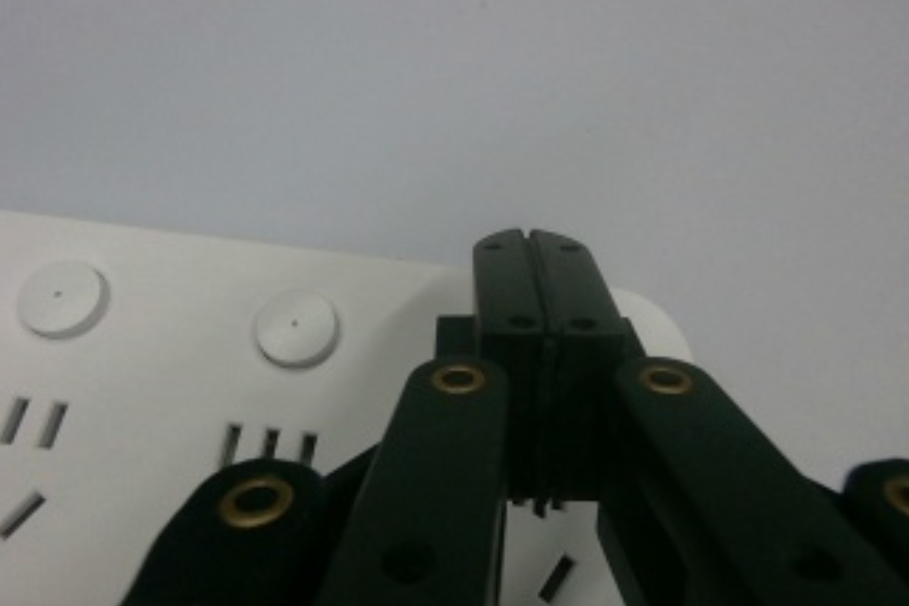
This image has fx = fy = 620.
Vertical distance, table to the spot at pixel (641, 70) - 0 millimetres
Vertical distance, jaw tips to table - 41 millimetres
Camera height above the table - 137 millimetres
